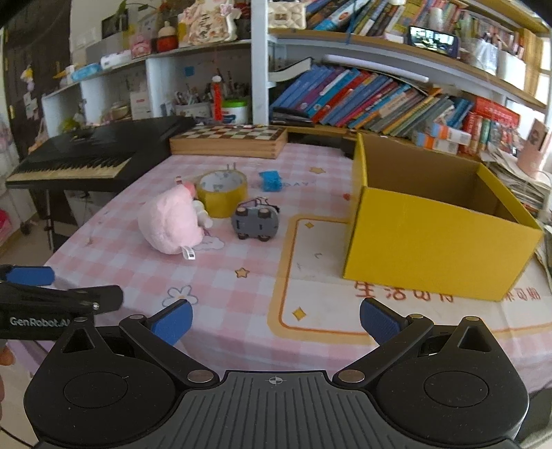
> Depth estimate for the wooden chessboard box located at [228, 138], please. Use m.
0.58
> quick q: the pink plush toy located at [171, 221] under 0.2 m from the cam?
nope
> The pink checked cloth located at [242, 287] — depth (m)?
0.28
> Is it the case that the spot at pixel [305, 79] is closer to the camera than the blue block located at [271, 180]?
nope
> Let me know the depth of the open yellow cardboard box located at [438, 249]. Use m.
0.23
> So how far away from us is the yellow tape roll located at [223, 193] in this picture (m)?
0.37
